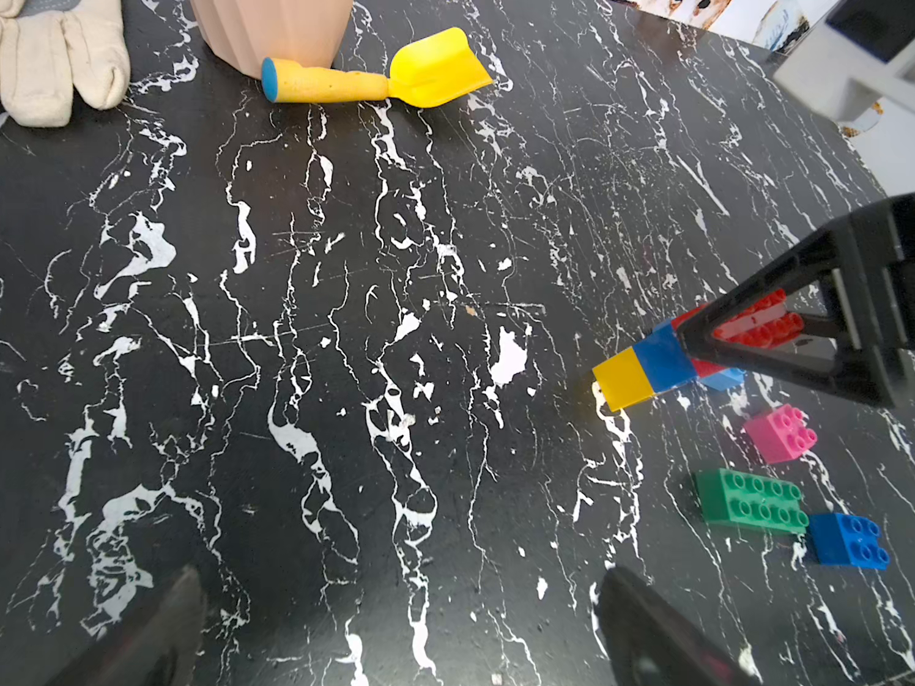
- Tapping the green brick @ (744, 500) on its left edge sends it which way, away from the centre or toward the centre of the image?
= away from the centre
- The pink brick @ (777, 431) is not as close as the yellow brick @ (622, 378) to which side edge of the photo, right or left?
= left
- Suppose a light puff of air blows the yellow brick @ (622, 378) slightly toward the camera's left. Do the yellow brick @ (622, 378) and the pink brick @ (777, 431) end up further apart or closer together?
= further apart
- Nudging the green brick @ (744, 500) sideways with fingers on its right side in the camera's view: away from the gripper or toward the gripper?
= toward the gripper
